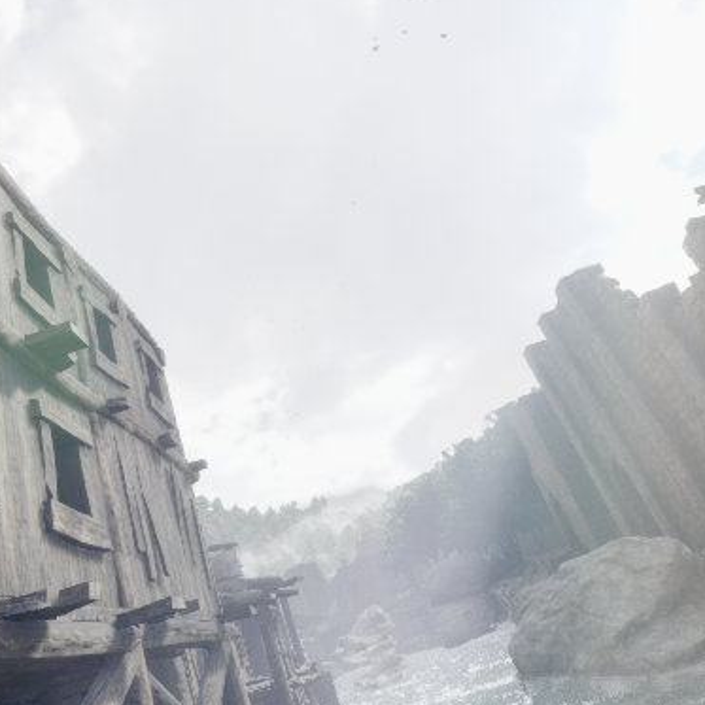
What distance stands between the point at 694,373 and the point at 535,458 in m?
23.4

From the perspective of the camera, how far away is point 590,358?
32.5 m

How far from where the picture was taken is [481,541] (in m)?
69.9

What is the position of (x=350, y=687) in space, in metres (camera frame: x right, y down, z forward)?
(-0.52, 19.86, 40.83)

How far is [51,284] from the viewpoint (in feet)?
26.5

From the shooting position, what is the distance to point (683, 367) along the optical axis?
24.6 meters

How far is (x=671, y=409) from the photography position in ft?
89.8

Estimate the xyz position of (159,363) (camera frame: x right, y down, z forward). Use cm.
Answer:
(-413, 16, 1260)

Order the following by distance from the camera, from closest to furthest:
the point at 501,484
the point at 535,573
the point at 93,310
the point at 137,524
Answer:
the point at 137,524
the point at 93,310
the point at 535,573
the point at 501,484

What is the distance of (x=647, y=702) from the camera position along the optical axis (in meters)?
16.8

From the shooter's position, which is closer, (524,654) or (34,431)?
(34,431)

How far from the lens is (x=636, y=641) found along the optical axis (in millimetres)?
17798

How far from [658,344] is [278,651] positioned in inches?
707

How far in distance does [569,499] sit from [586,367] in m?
13.1

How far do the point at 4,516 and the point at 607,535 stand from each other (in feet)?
137

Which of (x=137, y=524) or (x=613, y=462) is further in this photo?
(x=613, y=462)

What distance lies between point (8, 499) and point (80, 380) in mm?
3013

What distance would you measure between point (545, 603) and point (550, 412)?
23.6 metres

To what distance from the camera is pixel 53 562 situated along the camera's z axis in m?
5.82

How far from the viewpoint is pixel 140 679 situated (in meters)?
6.88

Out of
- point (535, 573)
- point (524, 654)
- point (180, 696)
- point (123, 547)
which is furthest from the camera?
point (535, 573)

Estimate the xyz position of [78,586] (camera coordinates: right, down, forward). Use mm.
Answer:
(-2197, 1806, 4921)

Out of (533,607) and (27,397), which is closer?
(27,397)
